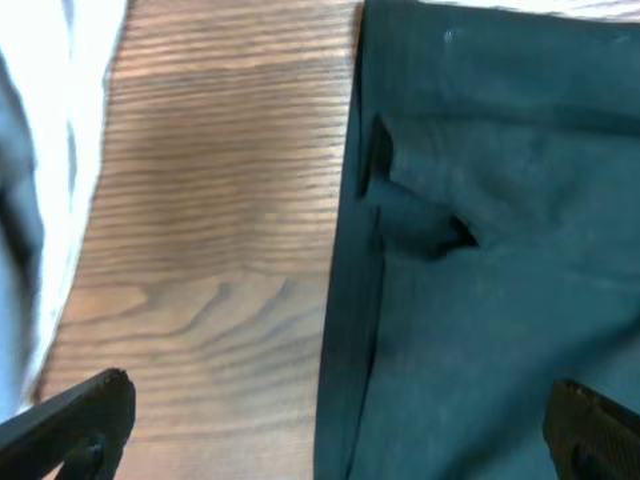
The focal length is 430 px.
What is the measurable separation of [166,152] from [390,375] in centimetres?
14.4

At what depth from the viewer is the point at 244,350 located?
210mm

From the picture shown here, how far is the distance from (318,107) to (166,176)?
7.1 centimetres

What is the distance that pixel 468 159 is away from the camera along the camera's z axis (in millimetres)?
176

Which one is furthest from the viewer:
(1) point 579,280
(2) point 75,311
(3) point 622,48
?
(2) point 75,311

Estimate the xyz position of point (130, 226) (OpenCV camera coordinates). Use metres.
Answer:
(-0.084, -0.006, 0.197)

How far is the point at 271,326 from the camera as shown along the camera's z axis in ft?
0.672

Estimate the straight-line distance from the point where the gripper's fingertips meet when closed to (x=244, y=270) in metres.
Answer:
0.112

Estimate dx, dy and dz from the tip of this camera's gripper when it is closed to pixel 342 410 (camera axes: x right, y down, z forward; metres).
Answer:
(0.007, 0.050, 0.119)

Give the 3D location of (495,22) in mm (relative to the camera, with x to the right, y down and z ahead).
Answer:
(67, -83, 161)

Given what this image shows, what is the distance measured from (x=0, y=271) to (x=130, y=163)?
62 millimetres

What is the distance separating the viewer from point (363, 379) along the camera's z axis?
0.209m

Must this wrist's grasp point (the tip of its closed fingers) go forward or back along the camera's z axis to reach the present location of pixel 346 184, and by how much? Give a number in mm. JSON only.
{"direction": "forward", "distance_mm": 88}

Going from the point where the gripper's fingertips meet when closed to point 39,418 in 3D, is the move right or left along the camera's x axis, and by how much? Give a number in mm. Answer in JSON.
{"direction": "left", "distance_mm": 49}

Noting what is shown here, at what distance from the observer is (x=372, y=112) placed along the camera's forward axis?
174 mm

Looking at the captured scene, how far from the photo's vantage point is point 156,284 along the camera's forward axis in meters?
0.204

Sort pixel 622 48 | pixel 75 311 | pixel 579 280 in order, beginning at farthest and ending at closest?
pixel 75 311
pixel 579 280
pixel 622 48

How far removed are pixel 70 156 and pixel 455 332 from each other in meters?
0.180

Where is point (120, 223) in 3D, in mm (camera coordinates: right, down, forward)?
(-88, -7, 197)

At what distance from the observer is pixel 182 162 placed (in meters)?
0.187

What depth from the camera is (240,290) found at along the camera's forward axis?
0.660ft

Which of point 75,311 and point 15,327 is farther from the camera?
point 75,311

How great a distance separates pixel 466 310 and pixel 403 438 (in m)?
0.076

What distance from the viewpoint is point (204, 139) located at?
0.601 feet

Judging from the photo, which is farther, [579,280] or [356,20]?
[579,280]

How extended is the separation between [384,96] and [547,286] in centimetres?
11.0

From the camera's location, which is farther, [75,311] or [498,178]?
[75,311]
